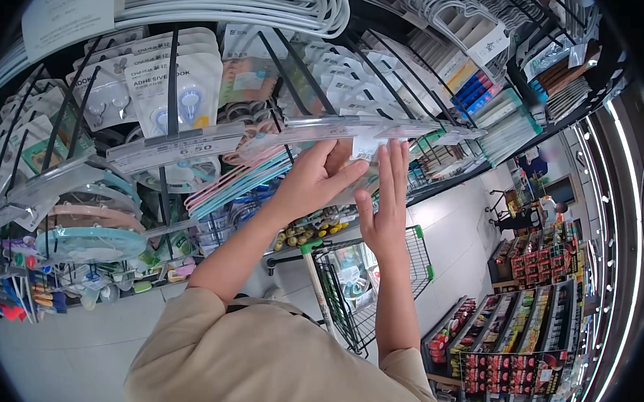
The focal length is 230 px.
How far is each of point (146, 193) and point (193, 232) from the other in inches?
10.16

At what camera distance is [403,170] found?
0.305 metres

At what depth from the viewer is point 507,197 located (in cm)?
340.6

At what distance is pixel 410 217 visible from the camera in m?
2.506

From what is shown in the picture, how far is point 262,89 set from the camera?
39.4 cm

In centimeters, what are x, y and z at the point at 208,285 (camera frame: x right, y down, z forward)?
(-20.0, 14.8, 34.4)

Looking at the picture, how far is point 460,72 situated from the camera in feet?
1.536

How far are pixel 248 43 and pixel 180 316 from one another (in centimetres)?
42.6

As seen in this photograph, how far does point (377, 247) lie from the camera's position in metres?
0.316

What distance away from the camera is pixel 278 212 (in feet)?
0.975

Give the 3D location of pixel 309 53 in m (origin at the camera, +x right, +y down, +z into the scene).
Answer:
(-0.018, -0.254, 0.330)

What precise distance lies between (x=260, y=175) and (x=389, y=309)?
0.486 metres

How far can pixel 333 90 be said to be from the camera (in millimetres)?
298

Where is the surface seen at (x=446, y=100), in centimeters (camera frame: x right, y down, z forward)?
(31.2, -25.3, 46.3)

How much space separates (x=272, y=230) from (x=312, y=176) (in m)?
0.098

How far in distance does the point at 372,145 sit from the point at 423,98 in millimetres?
322

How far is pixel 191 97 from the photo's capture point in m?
0.254
